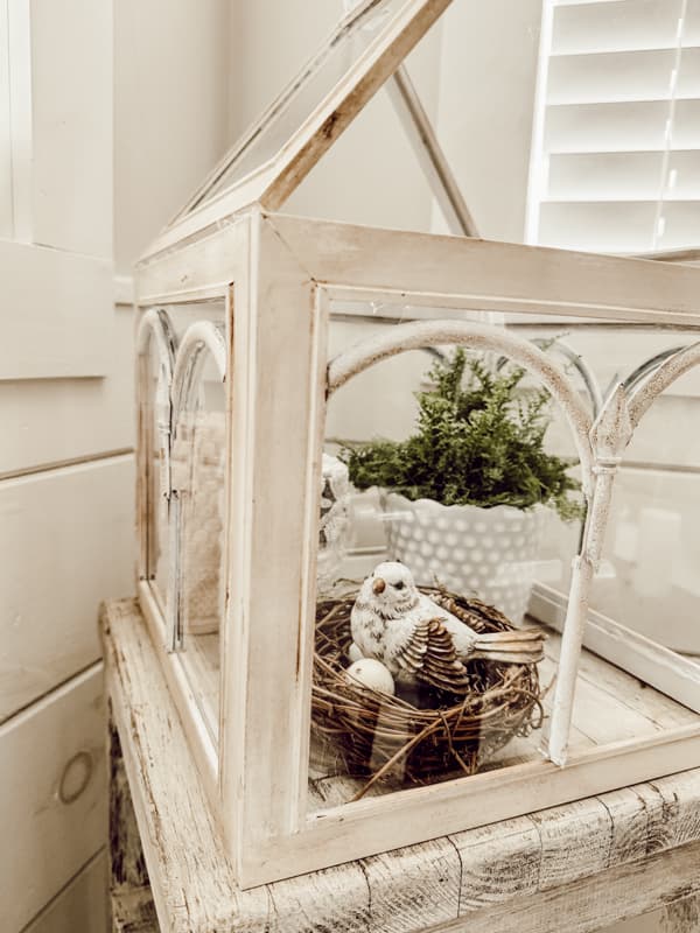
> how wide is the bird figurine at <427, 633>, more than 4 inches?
Nope
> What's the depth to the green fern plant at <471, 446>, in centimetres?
70.9 centimetres
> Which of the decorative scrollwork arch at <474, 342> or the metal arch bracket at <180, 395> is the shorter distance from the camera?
The decorative scrollwork arch
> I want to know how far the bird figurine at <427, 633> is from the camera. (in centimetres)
63.3 centimetres
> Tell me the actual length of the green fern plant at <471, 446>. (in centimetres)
15.8 centimetres
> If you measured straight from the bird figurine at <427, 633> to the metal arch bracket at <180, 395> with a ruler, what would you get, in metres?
0.246 metres
